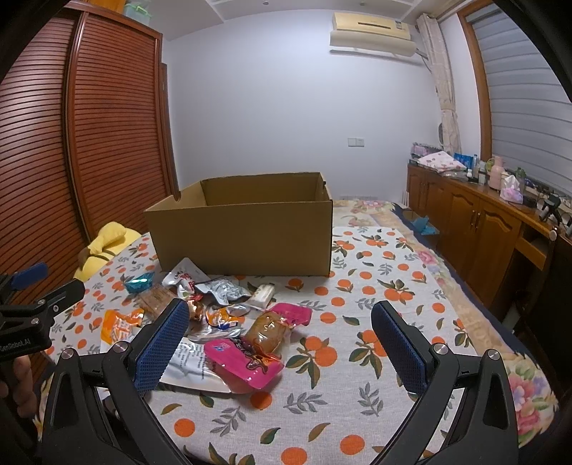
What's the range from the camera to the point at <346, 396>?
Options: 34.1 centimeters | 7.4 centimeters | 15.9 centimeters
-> 15.9 centimeters
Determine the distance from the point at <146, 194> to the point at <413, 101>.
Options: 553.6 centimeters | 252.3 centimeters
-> 252.3 centimeters
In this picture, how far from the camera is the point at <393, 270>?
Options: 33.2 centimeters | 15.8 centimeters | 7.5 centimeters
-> 33.2 centimeters
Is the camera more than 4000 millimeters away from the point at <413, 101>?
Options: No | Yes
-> No
